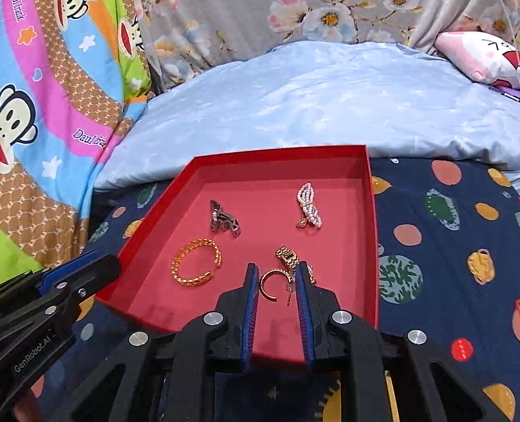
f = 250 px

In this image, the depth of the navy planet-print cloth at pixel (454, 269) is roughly 17.0 centimeters.
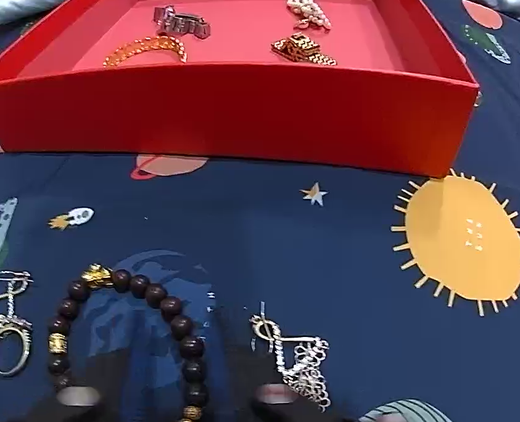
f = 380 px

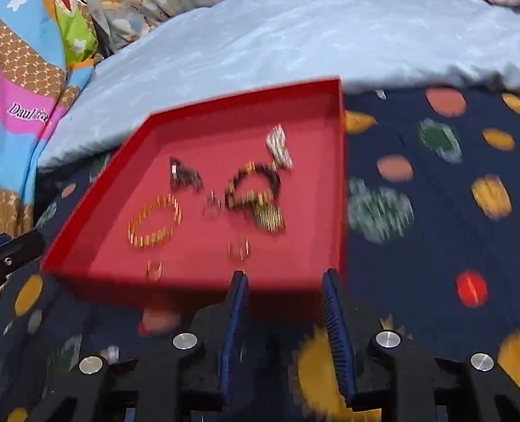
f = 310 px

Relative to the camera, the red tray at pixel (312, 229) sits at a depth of 23.4 centimeters.
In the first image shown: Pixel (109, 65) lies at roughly 60.2 centimeters from the camera.
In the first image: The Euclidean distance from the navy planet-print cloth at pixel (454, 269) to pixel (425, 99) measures 40.9 centimeters.
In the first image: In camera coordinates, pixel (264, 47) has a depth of 90.8 centimeters.
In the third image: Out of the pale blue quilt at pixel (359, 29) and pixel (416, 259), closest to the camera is pixel (416, 259).
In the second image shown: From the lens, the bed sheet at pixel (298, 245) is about 14.5 centimeters away.
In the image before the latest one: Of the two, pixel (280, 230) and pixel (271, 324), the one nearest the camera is pixel (271, 324).
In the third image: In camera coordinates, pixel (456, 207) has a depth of 20.6 centimeters.
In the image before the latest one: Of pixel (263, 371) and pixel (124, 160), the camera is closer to pixel (263, 371).
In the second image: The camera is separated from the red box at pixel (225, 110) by 15.1 centimeters.
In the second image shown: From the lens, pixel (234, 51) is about 24.5 centimeters away.
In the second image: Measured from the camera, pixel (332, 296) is 13.2 centimeters away.
